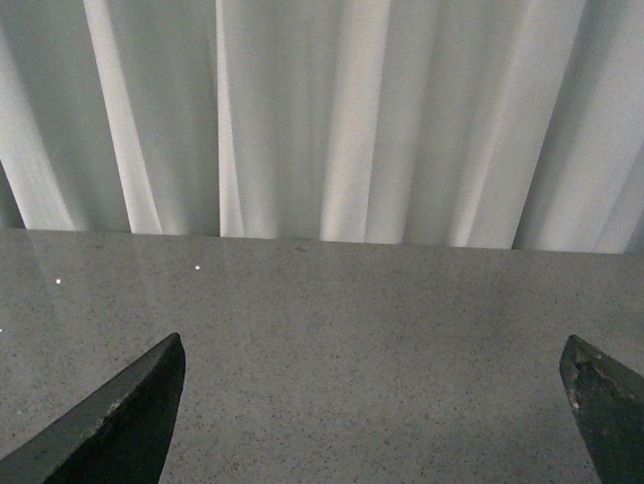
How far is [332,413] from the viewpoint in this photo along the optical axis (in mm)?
403

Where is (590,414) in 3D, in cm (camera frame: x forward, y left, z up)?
(8.7, -5.3, -3.4)

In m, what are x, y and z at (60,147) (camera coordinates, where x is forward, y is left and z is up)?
(0.616, 0.355, 0.127)

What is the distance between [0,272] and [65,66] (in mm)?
275

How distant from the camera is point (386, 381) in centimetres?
43.9

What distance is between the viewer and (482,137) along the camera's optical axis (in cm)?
58.0

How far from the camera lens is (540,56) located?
51.1cm

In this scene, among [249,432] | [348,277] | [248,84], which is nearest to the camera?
[249,432]

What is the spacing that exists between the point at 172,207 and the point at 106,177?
10.5 centimetres

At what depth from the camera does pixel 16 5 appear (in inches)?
20.43

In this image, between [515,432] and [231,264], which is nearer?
[515,432]

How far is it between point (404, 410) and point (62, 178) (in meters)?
0.550

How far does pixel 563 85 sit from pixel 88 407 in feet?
2.038

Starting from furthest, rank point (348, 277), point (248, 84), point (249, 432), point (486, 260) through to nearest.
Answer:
point (486, 260) → point (348, 277) → point (248, 84) → point (249, 432)

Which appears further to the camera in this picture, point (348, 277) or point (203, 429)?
point (348, 277)

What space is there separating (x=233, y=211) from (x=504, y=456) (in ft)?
1.465

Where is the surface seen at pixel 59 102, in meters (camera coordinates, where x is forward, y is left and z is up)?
(0.593, 0.342, 0.181)

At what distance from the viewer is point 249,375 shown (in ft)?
1.444

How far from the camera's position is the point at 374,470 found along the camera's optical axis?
0.355 meters

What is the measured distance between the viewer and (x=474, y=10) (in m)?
0.515

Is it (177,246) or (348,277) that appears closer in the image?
(348,277)

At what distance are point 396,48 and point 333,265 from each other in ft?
0.920

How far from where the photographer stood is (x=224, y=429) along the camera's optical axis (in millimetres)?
387
